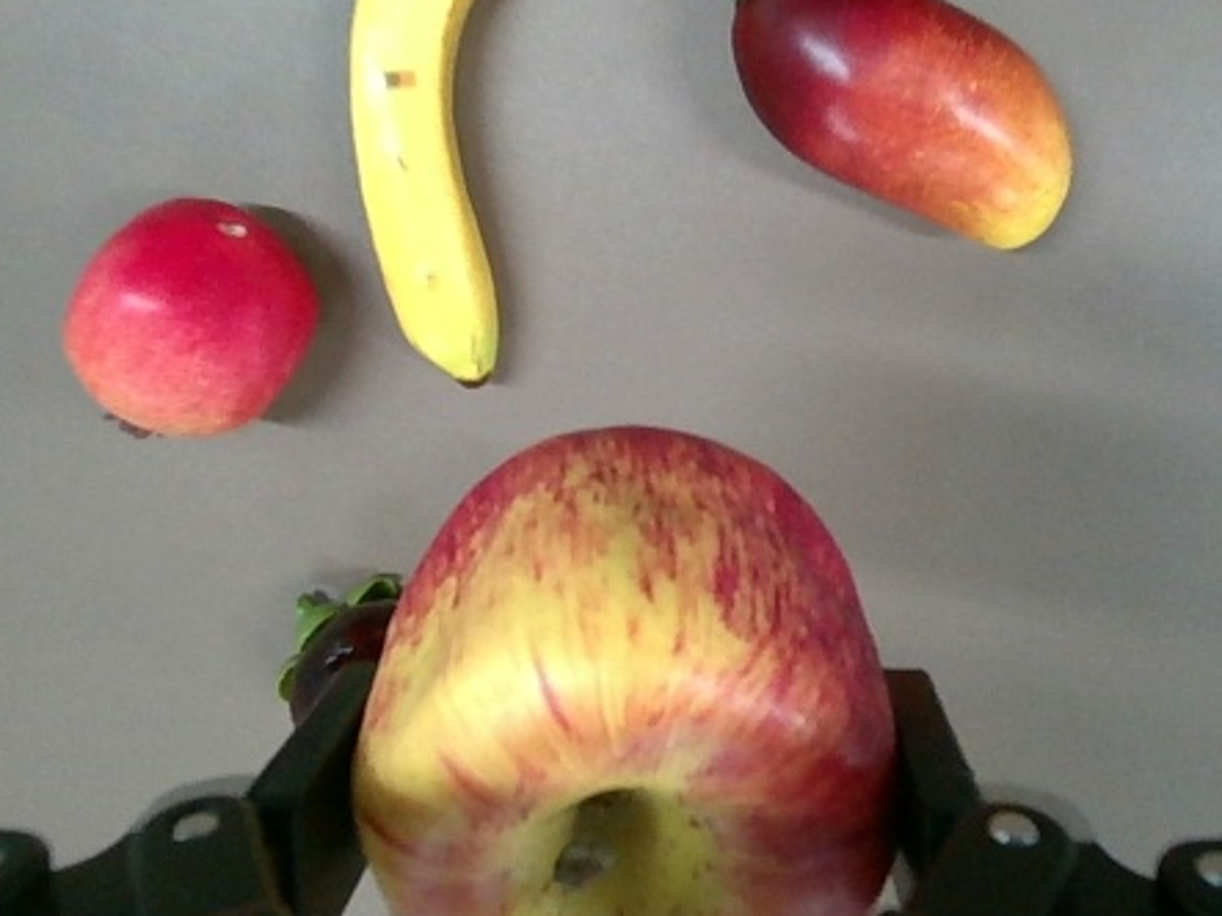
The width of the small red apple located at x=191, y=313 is 7.6 cm.
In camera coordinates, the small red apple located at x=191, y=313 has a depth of 33.3 cm.
